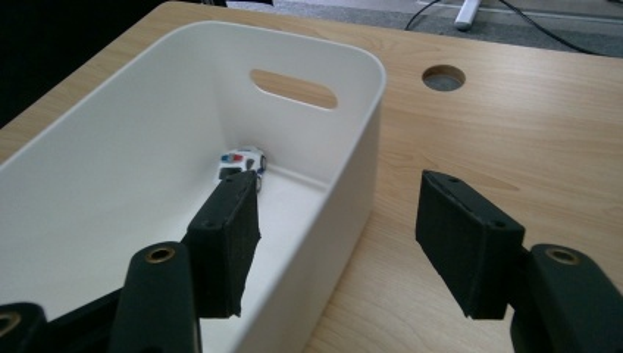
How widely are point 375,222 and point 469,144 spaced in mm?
131

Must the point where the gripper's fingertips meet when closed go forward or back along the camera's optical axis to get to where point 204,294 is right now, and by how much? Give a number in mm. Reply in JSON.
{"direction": "back", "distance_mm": 40}

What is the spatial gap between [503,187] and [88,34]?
1364 millimetres

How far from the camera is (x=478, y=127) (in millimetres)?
335

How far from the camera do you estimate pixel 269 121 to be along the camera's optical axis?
0.300m

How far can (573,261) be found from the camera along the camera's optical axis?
0.063 m

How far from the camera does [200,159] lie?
31.8cm

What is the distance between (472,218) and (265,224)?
244 mm

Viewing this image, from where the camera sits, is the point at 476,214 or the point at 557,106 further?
the point at 557,106

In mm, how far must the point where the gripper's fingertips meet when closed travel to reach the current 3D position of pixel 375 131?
95

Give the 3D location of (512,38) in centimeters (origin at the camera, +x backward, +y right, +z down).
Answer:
(-137.4, 87.2, -59.4)

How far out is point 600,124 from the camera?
31.5 centimetres

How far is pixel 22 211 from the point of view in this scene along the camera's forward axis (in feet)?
0.652

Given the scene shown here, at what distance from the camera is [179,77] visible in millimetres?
262

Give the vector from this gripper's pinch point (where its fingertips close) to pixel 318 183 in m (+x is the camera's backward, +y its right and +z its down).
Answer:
(-0.206, -0.002, 0.001)

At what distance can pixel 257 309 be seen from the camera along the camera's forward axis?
11.9cm

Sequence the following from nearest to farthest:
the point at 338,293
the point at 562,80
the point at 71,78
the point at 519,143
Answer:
the point at 338,293 < the point at 519,143 < the point at 562,80 < the point at 71,78

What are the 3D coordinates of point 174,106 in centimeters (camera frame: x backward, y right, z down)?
(-26.9, -11.6, -5.9)

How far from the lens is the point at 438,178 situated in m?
0.093

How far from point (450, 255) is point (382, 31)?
443mm

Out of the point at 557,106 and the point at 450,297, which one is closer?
the point at 450,297

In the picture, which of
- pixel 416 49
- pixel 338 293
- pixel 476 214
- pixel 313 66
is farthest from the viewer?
pixel 416 49

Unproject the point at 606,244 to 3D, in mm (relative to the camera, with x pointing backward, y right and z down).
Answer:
(-251, 233, 55)

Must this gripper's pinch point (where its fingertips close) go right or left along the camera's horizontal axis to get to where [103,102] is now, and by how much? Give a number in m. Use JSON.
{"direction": "left", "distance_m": 0.152}

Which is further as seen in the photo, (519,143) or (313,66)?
(519,143)

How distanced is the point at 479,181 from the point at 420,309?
134mm

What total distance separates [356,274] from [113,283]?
0.208 m
